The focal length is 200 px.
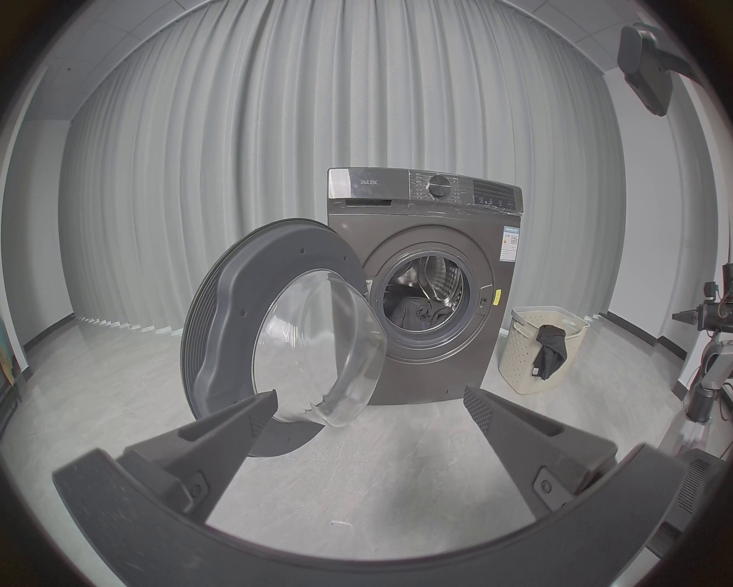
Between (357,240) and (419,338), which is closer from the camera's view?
(357,240)

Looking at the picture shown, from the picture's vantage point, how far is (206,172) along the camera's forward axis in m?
0.819

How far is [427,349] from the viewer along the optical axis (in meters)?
0.646

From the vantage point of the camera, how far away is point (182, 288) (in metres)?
1.058

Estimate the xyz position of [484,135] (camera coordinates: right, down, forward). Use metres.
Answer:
(0.676, -0.898, 0.841)

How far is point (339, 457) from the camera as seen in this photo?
20.90 inches

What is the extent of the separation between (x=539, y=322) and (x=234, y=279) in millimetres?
1272

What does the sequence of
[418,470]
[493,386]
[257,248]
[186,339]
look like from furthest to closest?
[493,386] → [418,470] → [257,248] → [186,339]

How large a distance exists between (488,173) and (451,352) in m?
1.078

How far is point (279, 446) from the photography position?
0.910ft

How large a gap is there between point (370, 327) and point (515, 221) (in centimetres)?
54.6

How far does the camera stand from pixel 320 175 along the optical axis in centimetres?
92.5

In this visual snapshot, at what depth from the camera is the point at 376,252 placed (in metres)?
0.544

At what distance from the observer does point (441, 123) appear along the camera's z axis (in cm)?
82.0

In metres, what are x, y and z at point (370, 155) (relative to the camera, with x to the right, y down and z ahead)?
(0.021, -0.688, 0.873)

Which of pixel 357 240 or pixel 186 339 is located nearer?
pixel 186 339

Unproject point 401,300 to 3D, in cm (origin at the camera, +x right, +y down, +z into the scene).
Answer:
(15.2, 3.3, 84.0)

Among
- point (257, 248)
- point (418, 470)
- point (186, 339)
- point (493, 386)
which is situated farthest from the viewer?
point (493, 386)

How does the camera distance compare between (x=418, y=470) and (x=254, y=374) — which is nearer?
(x=254, y=374)

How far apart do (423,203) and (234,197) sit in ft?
3.256

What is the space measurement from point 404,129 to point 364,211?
0.749 meters

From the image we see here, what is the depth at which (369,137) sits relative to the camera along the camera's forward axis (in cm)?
84.2

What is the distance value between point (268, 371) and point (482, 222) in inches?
24.49
